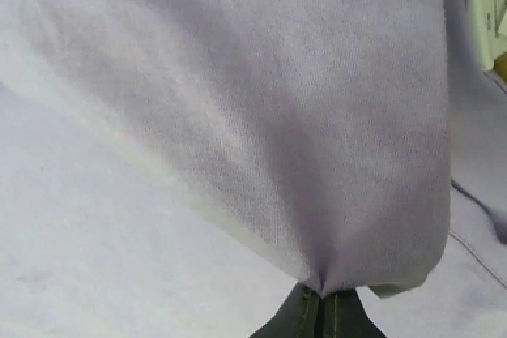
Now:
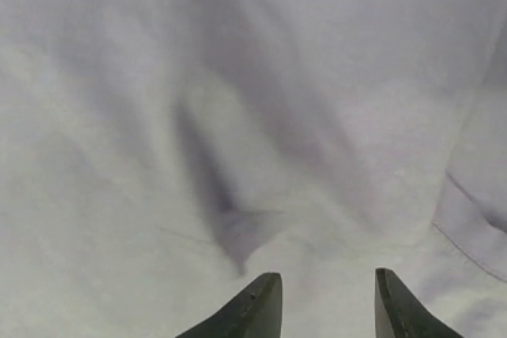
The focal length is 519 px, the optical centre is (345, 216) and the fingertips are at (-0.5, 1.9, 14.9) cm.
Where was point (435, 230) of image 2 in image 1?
[453, 244]
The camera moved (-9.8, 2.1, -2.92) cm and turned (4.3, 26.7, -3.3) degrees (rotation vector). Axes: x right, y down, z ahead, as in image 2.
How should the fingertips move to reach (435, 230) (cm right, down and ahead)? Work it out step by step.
Same point in image 1: (453, 244)
Lens distortion: small
With the camera's turn undone = (453, 244) rotated by (-4.3, -26.7, 3.3) degrees = (203, 284)
Shift in x = 203 - 435 = -232 px
Pixels from centre = 203 - 345 = -142 px
Depth = (focal length * move right - pixels from centre * move ahead) / shift = (519 * (-9.8) - (-142) * (-2.92)) / (-232) = (-5086.2 - 414.64) / (-232) = -5500.84 / (-232) = 23.7 cm
Right of the camera = (x - centre x) * depth / focal length = (435 - 345) * 23.7 / 519 = 4.1 cm
Down from the camera = (y - centre y) * depth / focal length = (230 - 216) * 23.7 / 519 = 0.6 cm
Offset = (right, down, depth) - fingertips = (4.1, 0.6, 23.7) - (-0.5, 1.9, 14.9) = (4.6, -1.3, 8.8) cm
If I closed now, would that point be between the fingertips? no
